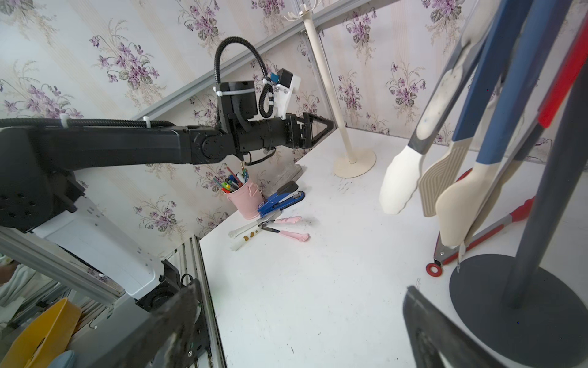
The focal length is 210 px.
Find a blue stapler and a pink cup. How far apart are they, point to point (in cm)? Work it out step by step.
Blue stapler: at (286, 196), depth: about 67.4 cm
Pink cup: at (246, 197), depth: about 64.1 cm
Offset in the image plane: about 12.5 cm
Depth offset = 67.4 - 64.1 = 3.3 cm
Distance = sqrt(offset in the image plane^2 + depth offset^2) = sqrt(12.5^2 + 3.3^2) = 12.9 cm
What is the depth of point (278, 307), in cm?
42.9
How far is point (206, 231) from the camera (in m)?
0.787
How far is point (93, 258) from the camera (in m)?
0.337
